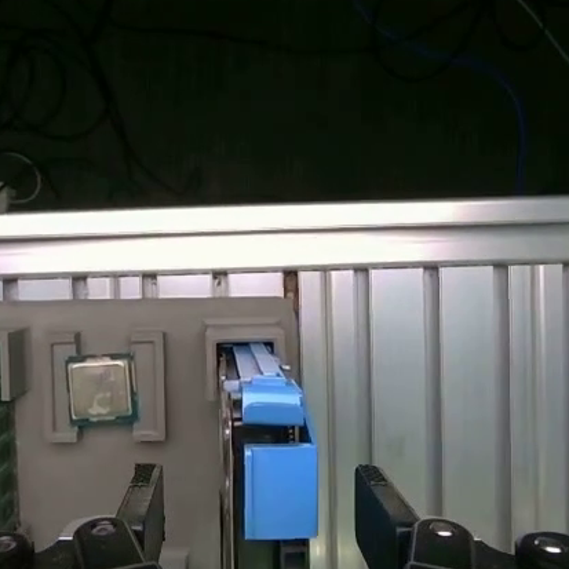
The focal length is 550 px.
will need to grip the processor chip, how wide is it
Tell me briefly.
Maybe 3.5 cm.
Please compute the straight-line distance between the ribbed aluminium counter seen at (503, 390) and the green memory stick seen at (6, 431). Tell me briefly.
Straight line: 27.7 cm.
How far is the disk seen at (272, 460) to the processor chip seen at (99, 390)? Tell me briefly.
About 16.1 cm, straight-line.
